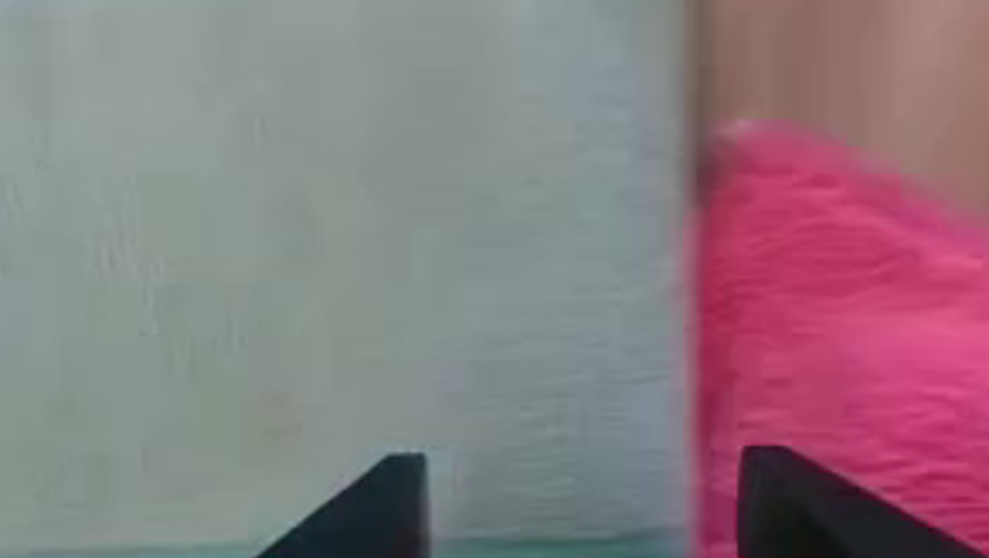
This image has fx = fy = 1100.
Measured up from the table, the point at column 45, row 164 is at 0 cm.
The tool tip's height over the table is 3 cm.
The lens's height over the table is 14 cm.
